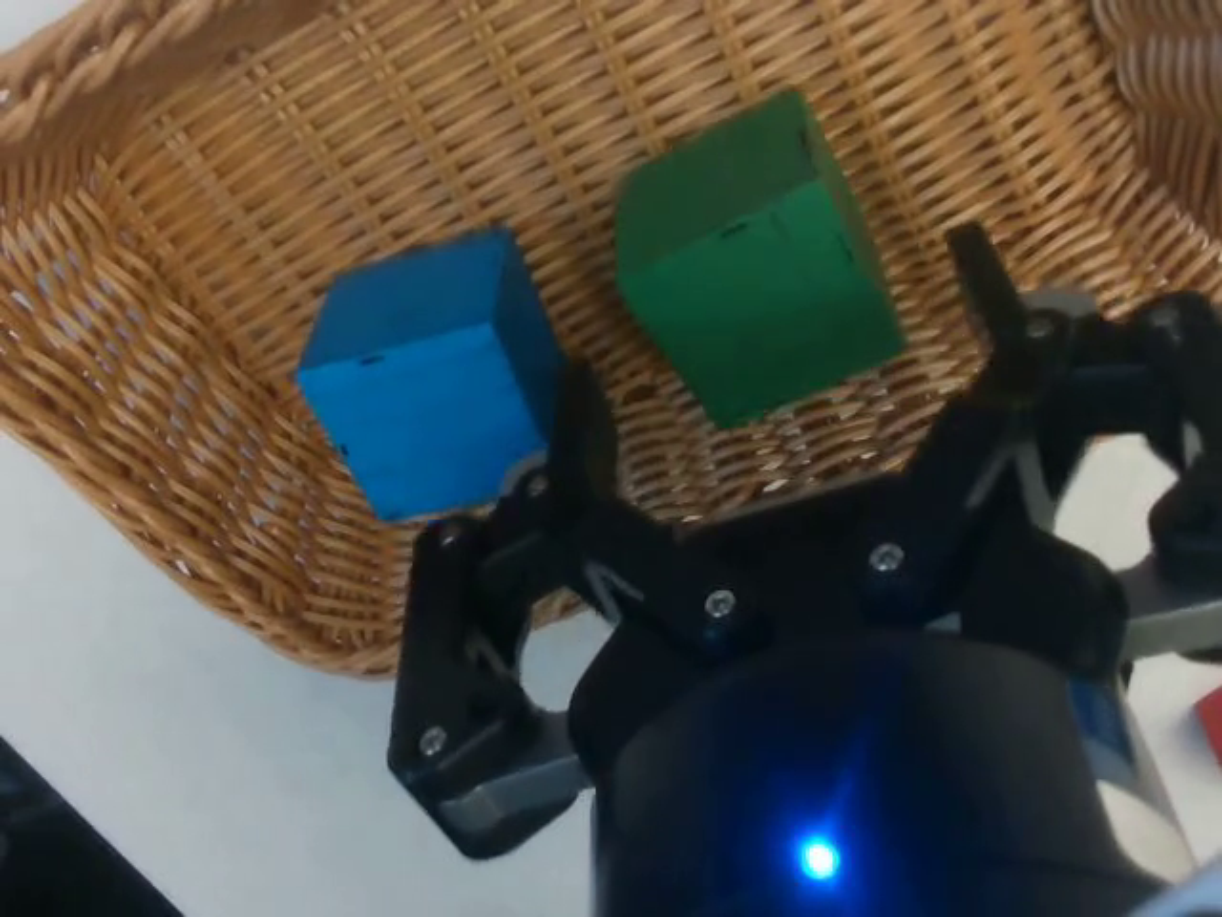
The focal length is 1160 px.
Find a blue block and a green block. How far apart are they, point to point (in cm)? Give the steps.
Blue block: pixel (436, 375), depth ≈ 27.3 cm
Green block: pixel (757, 260), depth ≈ 25.7 cm
Difference in the image plane ≈ 7.7 cm
Depth difference = 27.3 − 25.7 = 1.6 cm
Total distance = √(difference in the image plane² + depth difference²) = √(7.7² + 1.6²) = 7.9 cm
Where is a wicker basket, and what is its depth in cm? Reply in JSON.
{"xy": [209, 285], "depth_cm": 32.0}
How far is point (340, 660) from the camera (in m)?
0.345
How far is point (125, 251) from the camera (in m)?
0.312
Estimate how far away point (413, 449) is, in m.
0.286
